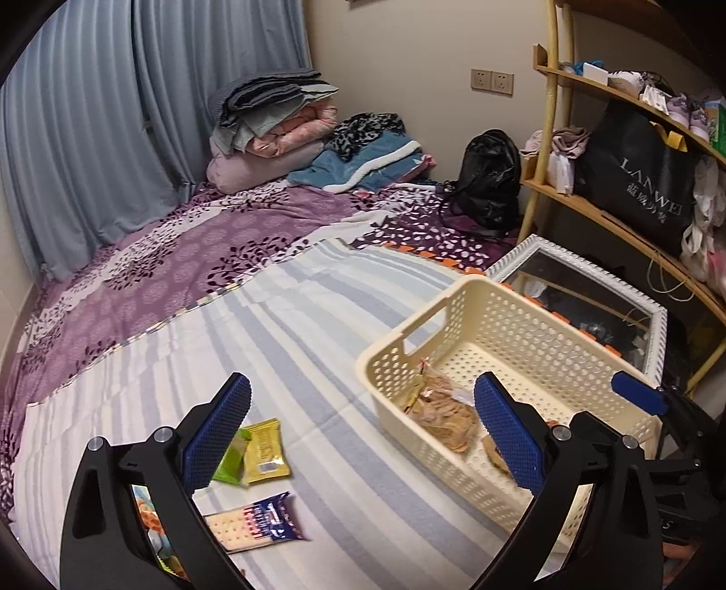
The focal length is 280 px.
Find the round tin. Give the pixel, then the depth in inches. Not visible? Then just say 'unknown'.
unknown

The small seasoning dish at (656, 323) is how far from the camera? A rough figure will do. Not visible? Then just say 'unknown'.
unknown

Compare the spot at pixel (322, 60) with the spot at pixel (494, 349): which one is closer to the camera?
The spot at pixel (494, 349).

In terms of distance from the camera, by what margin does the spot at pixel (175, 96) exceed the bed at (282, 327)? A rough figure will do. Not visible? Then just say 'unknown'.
About 17 inches.

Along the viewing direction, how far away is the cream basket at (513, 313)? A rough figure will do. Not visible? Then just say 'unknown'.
About 11 inches.

